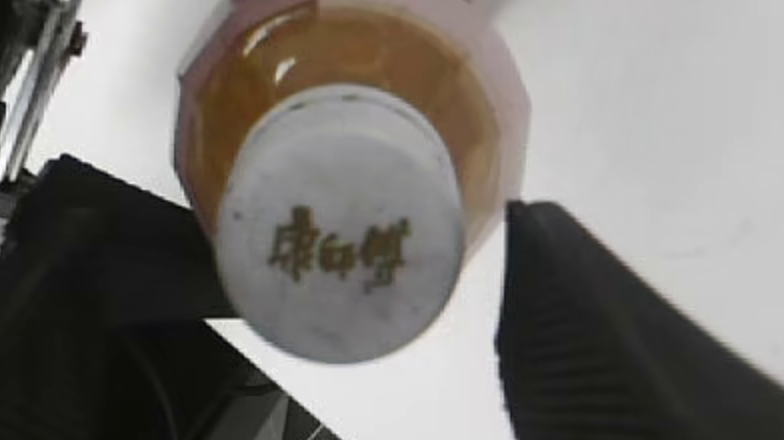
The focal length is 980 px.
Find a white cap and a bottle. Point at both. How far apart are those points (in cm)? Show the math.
White cap: at (339, 217), depth ≈ 10.4 cm
Bottle: at (353, 113), depth ≈ 10.9 cm
Offset across the image ≈ 1.1 cm
Depth offset = 10.9 - 10.4 = 0.5 cm
Straight-line distance = √(offset across the image² + depth offset²) = √(1.1² + 0.5²) = 1.2 cm
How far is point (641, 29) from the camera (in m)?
0.324
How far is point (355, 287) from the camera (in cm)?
10.4
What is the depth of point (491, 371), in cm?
34.9
